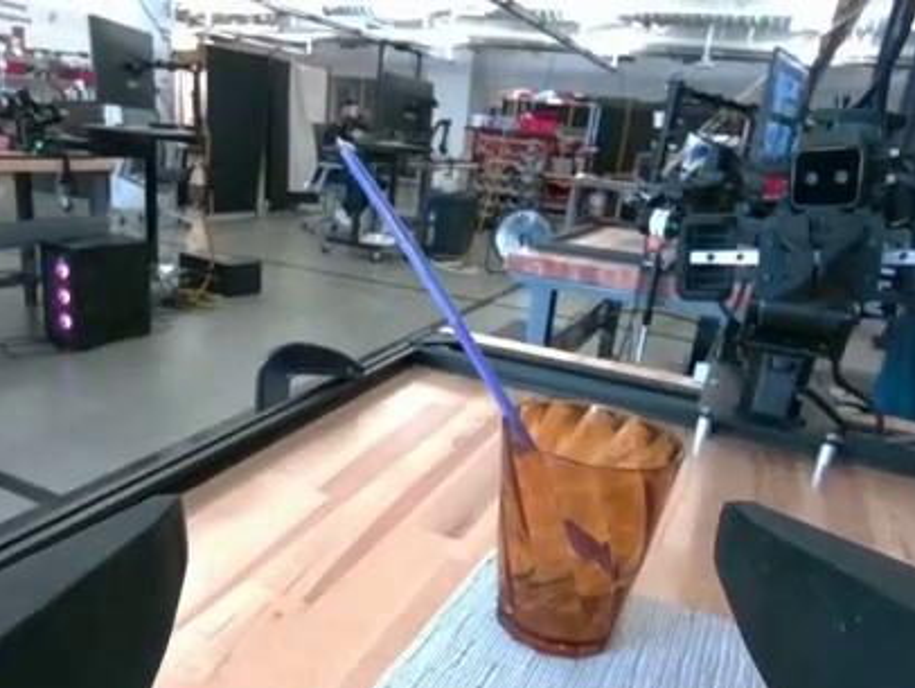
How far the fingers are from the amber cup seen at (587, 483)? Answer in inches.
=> 9.5
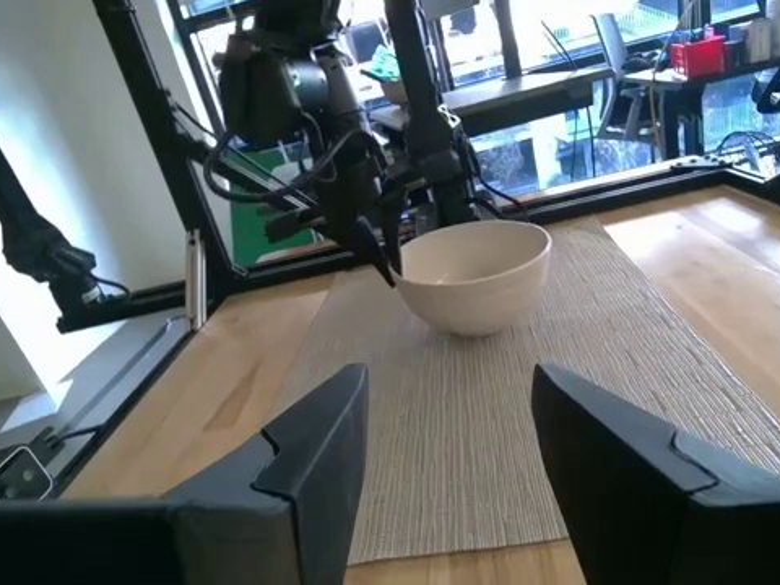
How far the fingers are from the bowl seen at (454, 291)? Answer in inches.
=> 12.9
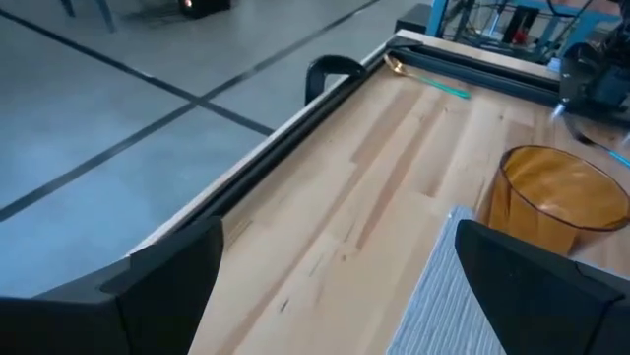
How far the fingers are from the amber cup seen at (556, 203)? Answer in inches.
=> 10.6
